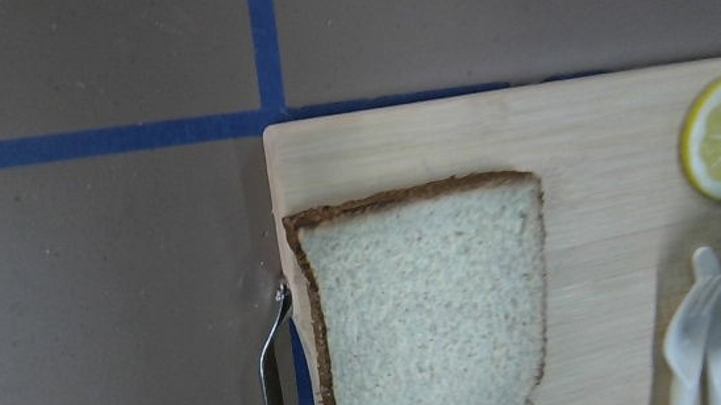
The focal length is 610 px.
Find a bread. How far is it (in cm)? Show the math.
Location: (425, 274)
Endpoints: (317, 360), (543, 311)
Size in the image = sqrt((543 - 317)**2 + (360 - 311)**2) = 231 px
Physical size ~ 10.3 cm
Distance from the camera = focal length * physical size / size in the image = 610 * 10.3 / 231 = 27.2 cm
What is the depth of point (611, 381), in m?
0.306
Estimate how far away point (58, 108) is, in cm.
22.3
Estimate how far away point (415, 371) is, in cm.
26.5
